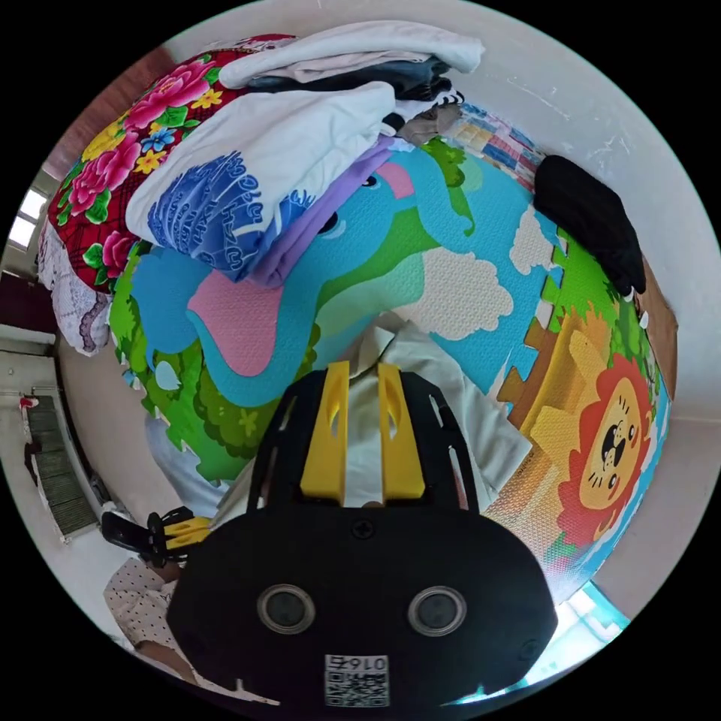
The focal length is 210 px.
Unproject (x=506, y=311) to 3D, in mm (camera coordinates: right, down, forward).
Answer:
(220, -83, 269)

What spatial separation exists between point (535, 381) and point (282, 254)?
1.362 feet

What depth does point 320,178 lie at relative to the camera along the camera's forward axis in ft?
0.649

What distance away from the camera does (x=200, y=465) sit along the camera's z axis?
289mm

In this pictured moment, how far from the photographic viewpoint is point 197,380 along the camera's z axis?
0.291 metres

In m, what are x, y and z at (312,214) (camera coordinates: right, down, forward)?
(-0.069, -0.217, 0.253)

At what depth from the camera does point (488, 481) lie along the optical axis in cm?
22.9

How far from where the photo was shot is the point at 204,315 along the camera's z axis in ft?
0.969

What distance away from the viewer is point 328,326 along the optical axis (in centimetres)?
28.3

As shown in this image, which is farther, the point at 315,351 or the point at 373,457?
the point at 315,351

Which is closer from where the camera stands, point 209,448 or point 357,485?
point 357,485

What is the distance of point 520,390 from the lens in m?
0.259

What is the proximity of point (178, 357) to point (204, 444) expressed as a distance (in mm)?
161

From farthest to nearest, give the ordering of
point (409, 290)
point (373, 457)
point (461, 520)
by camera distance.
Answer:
point (409, 290), point (373, 457), point (461, 520)

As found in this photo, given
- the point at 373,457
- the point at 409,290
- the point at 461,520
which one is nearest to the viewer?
the point at 461,520

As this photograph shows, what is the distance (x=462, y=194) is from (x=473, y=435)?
0.408 m

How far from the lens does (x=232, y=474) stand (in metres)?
0.282

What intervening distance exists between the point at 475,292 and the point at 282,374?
0.987ft

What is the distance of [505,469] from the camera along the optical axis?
0.228 meters

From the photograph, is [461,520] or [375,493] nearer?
[461,520]

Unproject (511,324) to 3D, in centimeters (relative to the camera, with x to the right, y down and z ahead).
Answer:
(22.8, -6.4, 26.7)

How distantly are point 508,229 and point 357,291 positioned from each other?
0.306m

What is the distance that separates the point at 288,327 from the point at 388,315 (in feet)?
0.461
